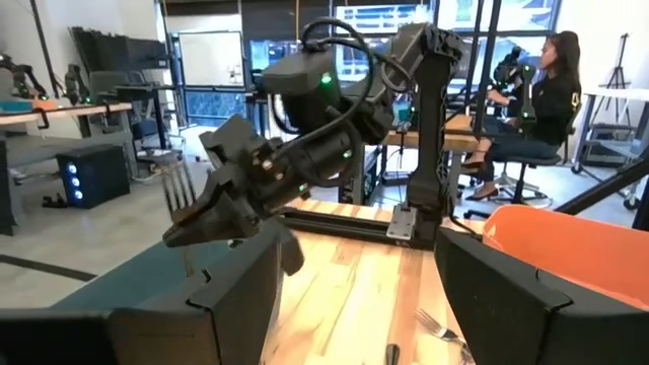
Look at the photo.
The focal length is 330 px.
[request] How far away along the pointing direction is the silver fork at (442,333) from the gripper fingertips?
Options: 265 mm | 181 mm
[reply] 265 mm
[request] Am I to the right of the silver fork at (442,333), meaning I should slide left?
Options: No | Yes
[reply] No
